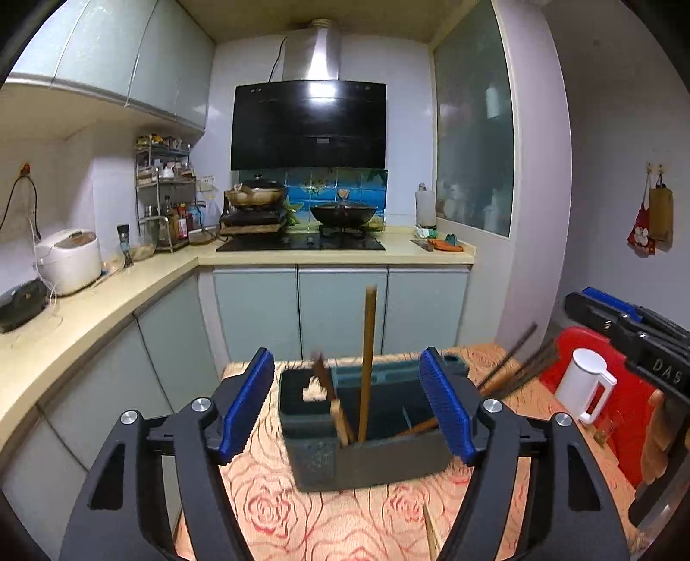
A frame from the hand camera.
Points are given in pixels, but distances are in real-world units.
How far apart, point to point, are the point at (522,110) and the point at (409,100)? 88.5 cm
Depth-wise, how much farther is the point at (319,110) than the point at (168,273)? 42.1 cm
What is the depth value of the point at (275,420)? 38.7 cm
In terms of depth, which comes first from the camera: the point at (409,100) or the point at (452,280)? the point at (452,280)
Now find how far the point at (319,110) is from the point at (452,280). 109.9 cm
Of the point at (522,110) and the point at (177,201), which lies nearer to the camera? the point at (522,110)
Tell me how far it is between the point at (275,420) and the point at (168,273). 67.3 cm
